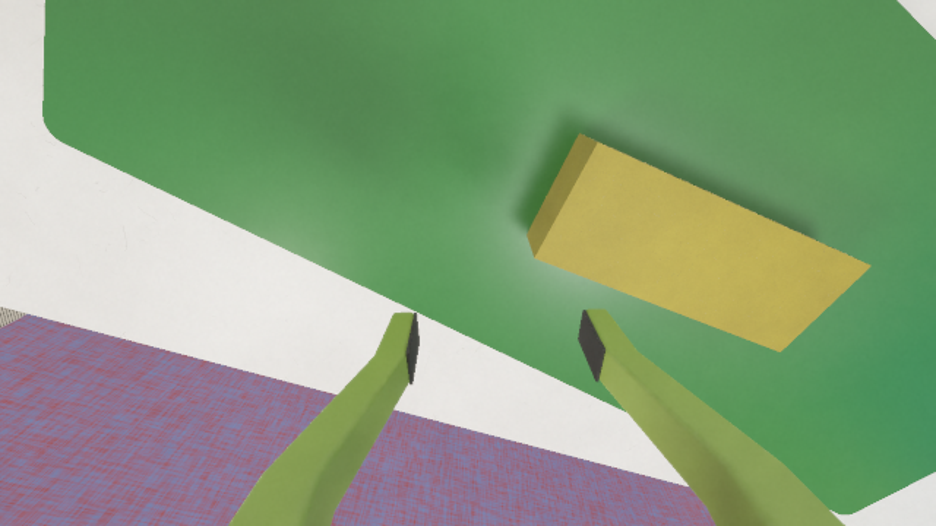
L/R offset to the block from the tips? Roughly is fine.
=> Right: 91 mm
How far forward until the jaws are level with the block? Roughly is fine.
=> About 52 mm
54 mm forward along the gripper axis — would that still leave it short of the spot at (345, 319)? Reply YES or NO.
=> YES
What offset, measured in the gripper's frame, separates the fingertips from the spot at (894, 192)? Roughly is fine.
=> Right: 208 mm; up: 22 mm; forward: 79 mm
